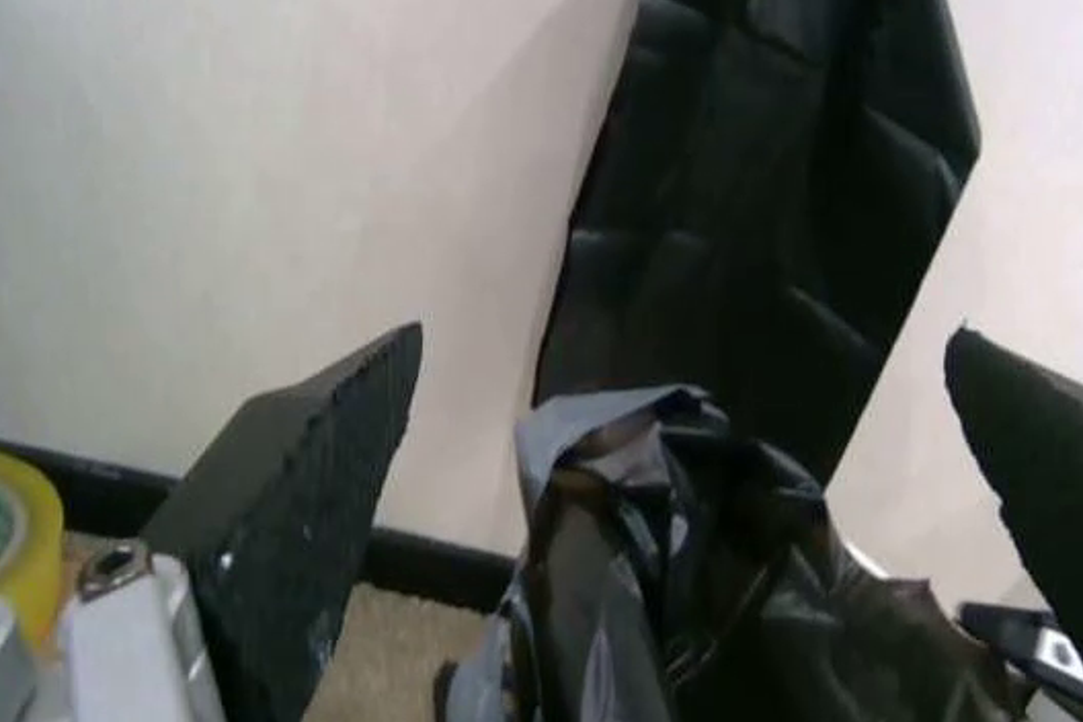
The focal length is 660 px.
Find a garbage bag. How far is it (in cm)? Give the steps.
Position in the image: (784, 154)
Opposite edges: (611, 98), (959, 193)
Size in pixels = sqrt((959 - 611)^2 + (193 - 98)^2) = 361 px
True size: about 25.9 cm
Distance from the camera = focal length * true size / size in pixels = 660 * 25.9 / 361 = 47.4 cm
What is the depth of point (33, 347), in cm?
47.3
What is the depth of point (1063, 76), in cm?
55.7
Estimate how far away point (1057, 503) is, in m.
0.095
